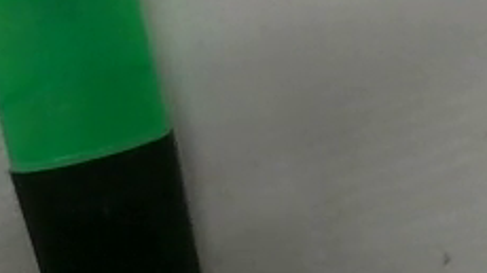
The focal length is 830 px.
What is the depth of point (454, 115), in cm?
15.4
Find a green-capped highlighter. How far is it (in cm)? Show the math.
Pixel: (58, 15)
Edge pixels: (37, 254), (187, 217)
Span in pixels = √((187 - 37)² + (254 - 217)²) = 154 px
Real span ≈ 2.5 cm
Distance from the camera = focal length · real span / span in pixels = 830 · 2.5 / 154 = 13.5 cm
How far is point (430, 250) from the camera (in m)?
0.16
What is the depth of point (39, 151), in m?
0.13
